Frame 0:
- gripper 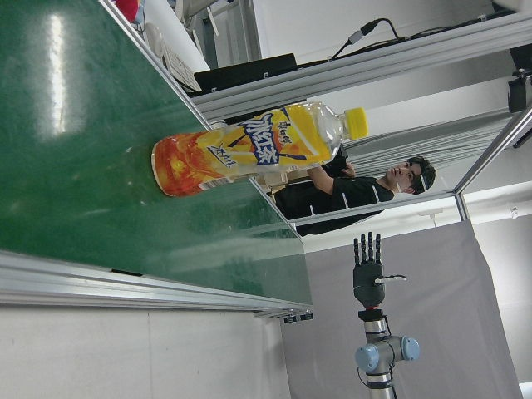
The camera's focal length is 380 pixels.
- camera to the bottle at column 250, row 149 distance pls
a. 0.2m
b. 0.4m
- b
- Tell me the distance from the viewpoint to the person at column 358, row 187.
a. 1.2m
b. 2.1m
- b
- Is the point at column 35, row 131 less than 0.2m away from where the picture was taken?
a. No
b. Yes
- a
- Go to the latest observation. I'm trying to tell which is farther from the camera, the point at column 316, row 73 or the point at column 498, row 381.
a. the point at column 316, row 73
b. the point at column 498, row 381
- b
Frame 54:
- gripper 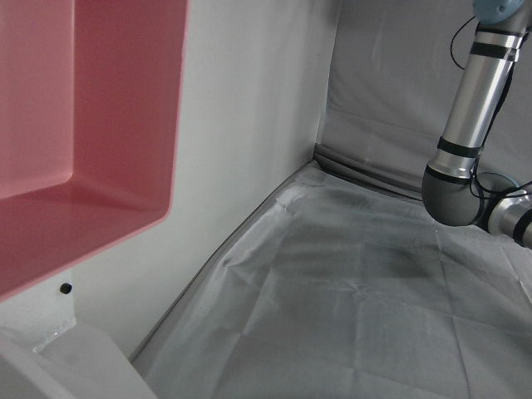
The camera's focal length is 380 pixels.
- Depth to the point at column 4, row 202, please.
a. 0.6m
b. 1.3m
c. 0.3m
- c
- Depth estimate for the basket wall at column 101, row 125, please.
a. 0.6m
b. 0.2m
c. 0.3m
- c
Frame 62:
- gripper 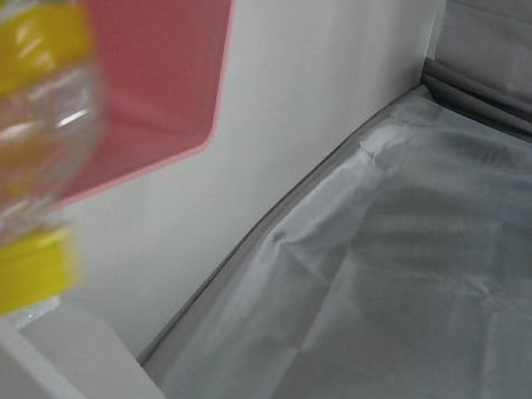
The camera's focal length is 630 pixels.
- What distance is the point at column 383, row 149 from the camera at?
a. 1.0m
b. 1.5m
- a
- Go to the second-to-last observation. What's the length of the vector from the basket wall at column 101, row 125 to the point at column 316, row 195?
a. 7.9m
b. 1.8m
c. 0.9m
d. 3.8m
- c
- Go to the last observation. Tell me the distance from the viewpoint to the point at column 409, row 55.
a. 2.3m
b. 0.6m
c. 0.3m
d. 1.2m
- d
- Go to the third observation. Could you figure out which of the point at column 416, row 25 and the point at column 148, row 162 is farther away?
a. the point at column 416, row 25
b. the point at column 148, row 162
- a
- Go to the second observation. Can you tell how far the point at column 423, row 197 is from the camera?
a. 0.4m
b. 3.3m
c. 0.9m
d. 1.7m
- c
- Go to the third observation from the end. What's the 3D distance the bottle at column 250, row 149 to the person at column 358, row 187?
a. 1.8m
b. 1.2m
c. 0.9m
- a
